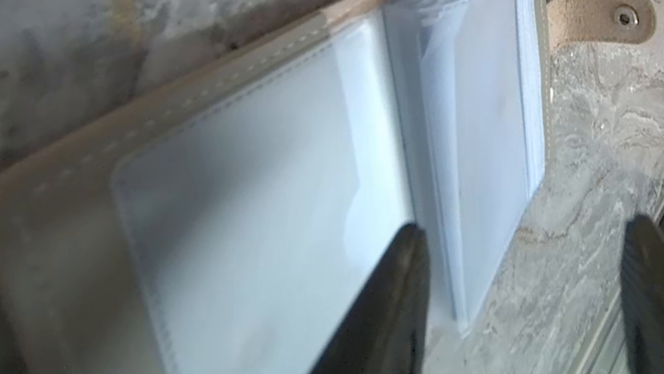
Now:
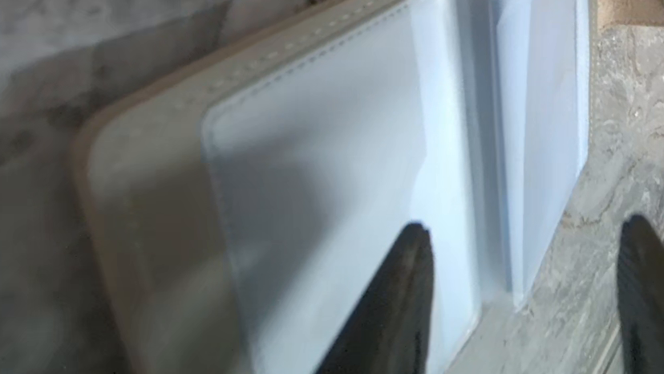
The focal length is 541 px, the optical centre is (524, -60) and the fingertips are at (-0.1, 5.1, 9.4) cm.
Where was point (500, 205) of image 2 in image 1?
[439, 231]
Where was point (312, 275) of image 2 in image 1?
[237, 308]
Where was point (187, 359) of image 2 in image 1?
out of view
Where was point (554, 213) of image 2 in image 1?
[503, 234]
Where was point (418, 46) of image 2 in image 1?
[345, 81]
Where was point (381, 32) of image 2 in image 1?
[303, 72]
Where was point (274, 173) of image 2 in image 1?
[192, 214]
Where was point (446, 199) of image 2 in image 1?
[383, 226]
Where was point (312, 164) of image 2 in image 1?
[234, 202]
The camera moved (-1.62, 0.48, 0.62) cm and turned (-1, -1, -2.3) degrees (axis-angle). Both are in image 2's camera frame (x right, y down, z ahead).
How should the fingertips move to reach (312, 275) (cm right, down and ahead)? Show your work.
In image 1: (237, 308)
Lens distortion: small
With the camera's turn undone = (237, 308) rotated by (1, 1, 2.3) degrees = (238, 280)
Parallax in x = 238 - 312 = -74 px
Pixels from centre = 238 - 524 = -286 px
Depth = (focal length * move right - pixels from centre * move ahead) / parallax = (541 * (-1.62) - (-286) * 0.62) / (-74) = (-876.42 - (-177.32)) / (-74) = -699.1 / (-74) = 9.4 cm
Right of the camera: about -3.7 cm
Down from the camera: about 5.5 cm
Offset = (right, down, depth) - fingertips = (-3.7, 5.5, 9.4) - (-0.1, 5.1, 9.4) = (-3.6, 0.4, 0.0) cm
Between the fingers? maybe
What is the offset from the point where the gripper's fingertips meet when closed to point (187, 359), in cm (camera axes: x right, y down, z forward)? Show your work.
In image 1: out of view, so can't triangulate
Depth: about 8.1 cm
Right of the camera: about -5.1 cm
Down from the camera: about 5.9 cm
Offset = (right, down, depth) - fingertips = (-5.1, 5.9, 8.1) - (-0.1, 5.1, 9.4) = (-5.0, 0.8, -1.3) cm
Between the fingers? no
